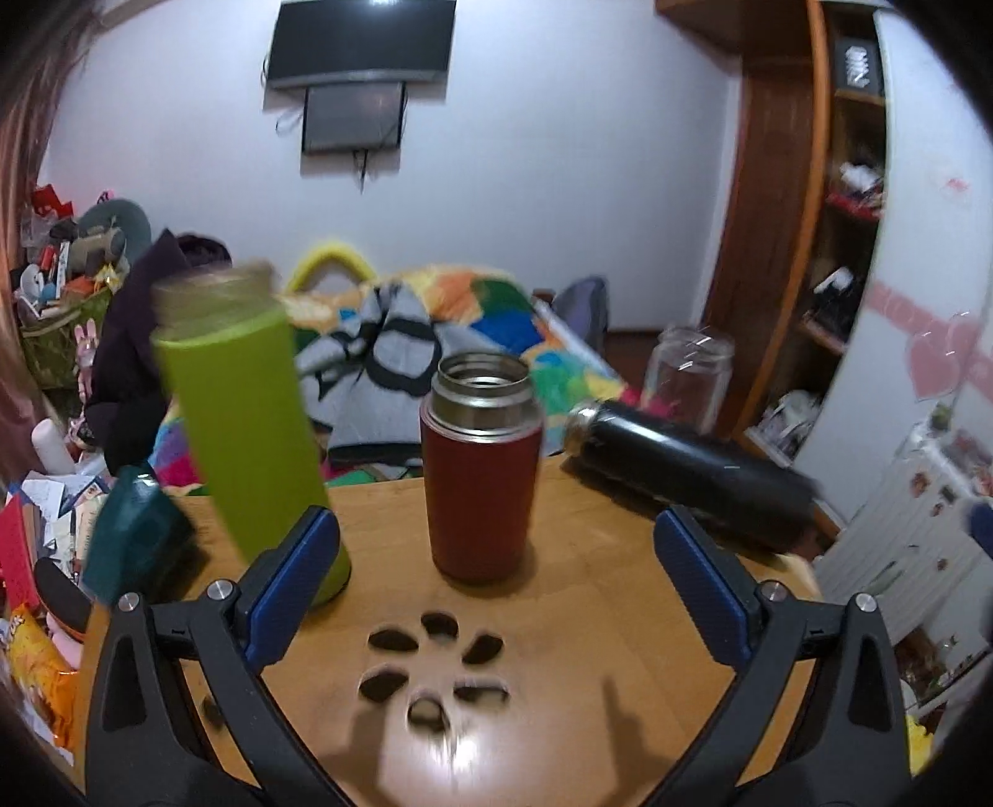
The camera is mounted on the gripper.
Where would you grab the black cup at x=689, y=475, its left or right side, to pull it out toward the nearest side edge of the image? Format: JSON
Answer: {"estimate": "right"}
If a ripple spread out evenly in all directions from the camera, which object would it pass second, the green cup at x=242, y=422 or the black cup at x=689, y=475? Format: JSON
Answer: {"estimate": "the black cup"}
From the camera's view, would pushing the black cup at x=689, y=475 on its left side make it slide toward the flower-shaped cut-out? Format: JSON
Answer: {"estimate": "no"}
Putting the green cup at x=242, y=422 into the spot the red cup at x=480, y=469 currently occupies means moving it which way in the image, right or left? Format: JSON
Answer: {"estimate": "right"}
If this photo were flipped upside down, would the black cup at x=689, y=475 appear below the flower-shaped cut-out? Format: JSON
Answer: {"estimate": "yes"}
Shifting my gaze from the flower-shaped cut-out to the green cup at x=242, y=422 in this shot, do my eyes move left or right? Format: JSON
Answer: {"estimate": "left"}
